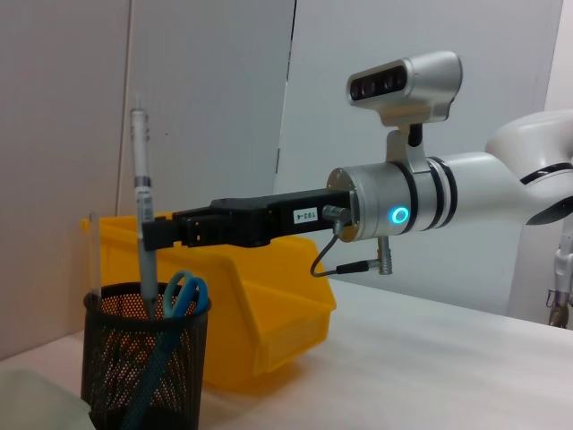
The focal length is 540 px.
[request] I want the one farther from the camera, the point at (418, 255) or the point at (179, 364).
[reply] The point at (418, 255).
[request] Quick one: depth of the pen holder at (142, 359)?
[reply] 33.2cm.
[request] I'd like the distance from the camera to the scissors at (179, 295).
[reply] 38.1cm.
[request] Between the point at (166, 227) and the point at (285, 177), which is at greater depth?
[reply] The point at (285, 177).
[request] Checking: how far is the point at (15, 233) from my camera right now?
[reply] 47.9cm.
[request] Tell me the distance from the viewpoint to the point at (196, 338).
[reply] 35.8cm.
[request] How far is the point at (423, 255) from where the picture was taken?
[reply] 86.7cm.
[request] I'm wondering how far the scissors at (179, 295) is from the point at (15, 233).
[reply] 19.2cm.
